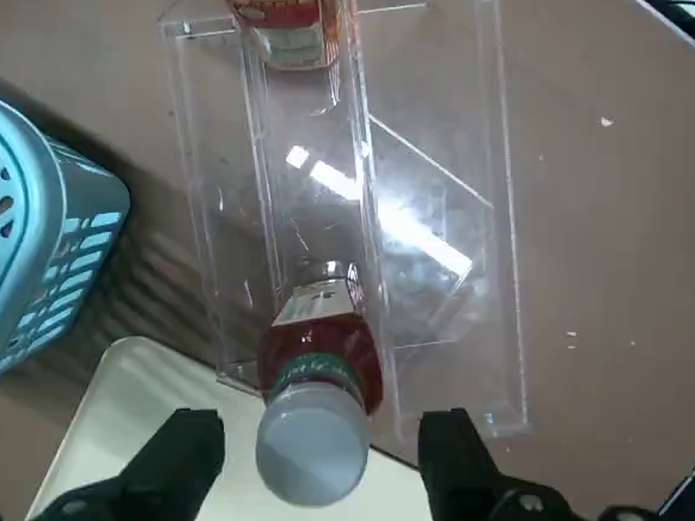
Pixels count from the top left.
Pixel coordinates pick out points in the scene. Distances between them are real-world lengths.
| distance the spot at (58, 57) to the spot at (74, 147) | 8 cm |
| viewer distance to the spot at (404, 418) | 45 cm |
| the spot at (596, 418) distance from lens | 45 cm |
| depth at the spot at (58, 57) | 41 cm |
| depth reading for the spot at (366, 151) | 42 cm |
